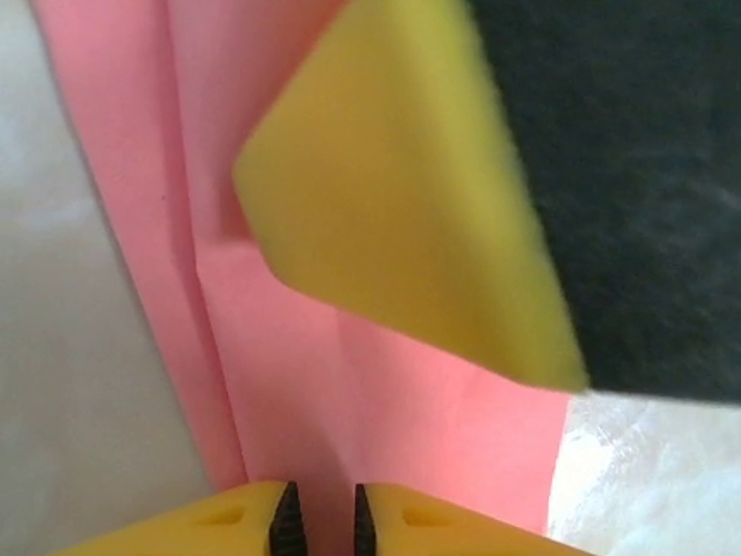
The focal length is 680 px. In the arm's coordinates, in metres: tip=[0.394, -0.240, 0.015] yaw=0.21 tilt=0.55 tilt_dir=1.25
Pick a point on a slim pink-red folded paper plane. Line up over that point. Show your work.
Slim pink-red folded paper plane: at (210, 108)
Spot straight below the gripper: (323, 514)
Offset right in the picture ≈ -0.017 m
Offset up in the picture ≈ 0.055 m
Picture right, in the arm's axes = (cos(yaw), sin(yaw)) = (cos(0.21), sin(0.21)) = (0.978, 0.208)
Picture up, in the arm's axes = (-sin(yaw), cos(yaw)) = (-0.208, 0.978)
Move = offset right × picture right + offset up × picture up = -0.017 × (0.978, 0.208) + 0.055 × (-0.208, 0.978) = (-0.028, 0.050) m
Goal = tip + move = (0.394, -0.240) + (-0.028, 0.050) = (0.366, -0.190) m
Length of the move = √((-0.028)² + 0.050²) = 0.057 m
Already lined up (within 0.02 m)? 0.057 ≥ 0.02, so no
